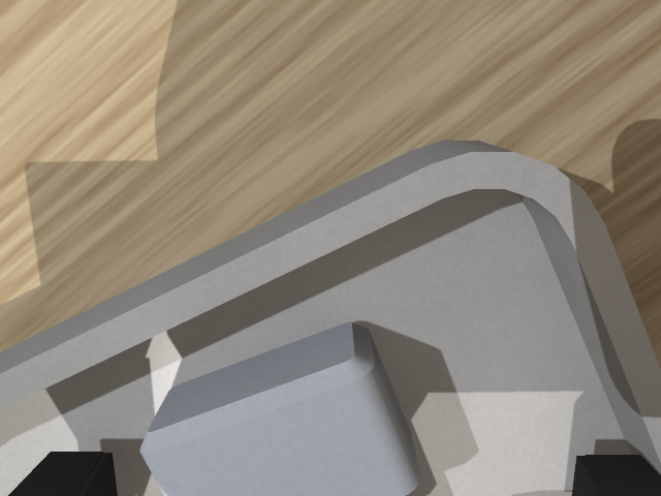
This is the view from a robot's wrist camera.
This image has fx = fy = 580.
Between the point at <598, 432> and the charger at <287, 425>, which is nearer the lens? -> The charger at <287, 425>
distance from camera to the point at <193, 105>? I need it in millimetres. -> About 91 millimetres
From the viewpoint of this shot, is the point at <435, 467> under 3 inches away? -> No
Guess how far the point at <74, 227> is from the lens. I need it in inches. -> About 3.8 inches
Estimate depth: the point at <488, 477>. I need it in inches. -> About 4.1 inches
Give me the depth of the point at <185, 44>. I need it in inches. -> About 3.5 inches
